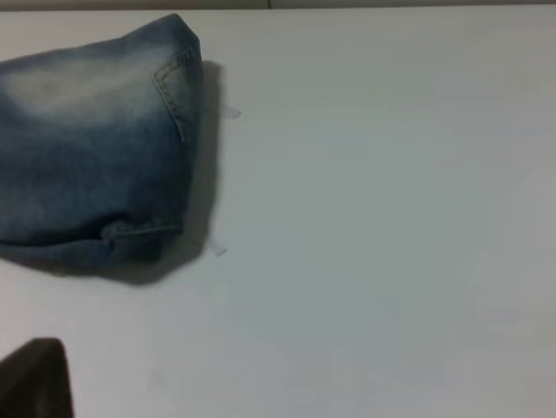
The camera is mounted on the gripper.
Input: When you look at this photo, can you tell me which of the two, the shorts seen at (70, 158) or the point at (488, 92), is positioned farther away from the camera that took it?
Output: The point at (488, 92)
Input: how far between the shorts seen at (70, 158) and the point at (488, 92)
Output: Roughly 35.1 centimetres
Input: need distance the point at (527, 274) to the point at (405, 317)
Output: Roughly 9.1 centimetres
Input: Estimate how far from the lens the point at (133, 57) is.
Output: Roughly 56.4 centimetres
